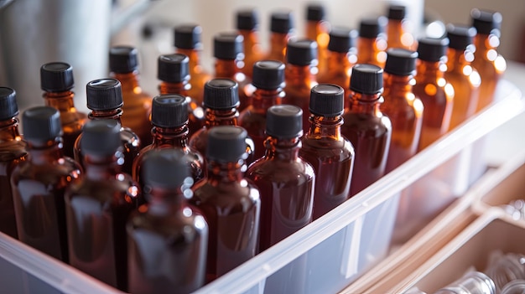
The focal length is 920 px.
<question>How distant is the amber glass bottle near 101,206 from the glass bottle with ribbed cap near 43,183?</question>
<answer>about 4.2 centimetres</answer>
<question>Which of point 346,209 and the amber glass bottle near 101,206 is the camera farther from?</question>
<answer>point 346,209</answer>
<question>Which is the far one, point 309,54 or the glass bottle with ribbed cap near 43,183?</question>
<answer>point 309,54</answer>
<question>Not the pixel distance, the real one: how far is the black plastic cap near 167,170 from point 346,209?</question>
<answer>about 15.7 centimetres</answer>
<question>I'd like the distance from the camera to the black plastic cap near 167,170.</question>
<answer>about 45.5 centimetres</answer>
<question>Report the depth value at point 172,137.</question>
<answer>about 53.4 centimetres</answer>
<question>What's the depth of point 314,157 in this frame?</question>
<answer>about 56.6 centimetres</answer>
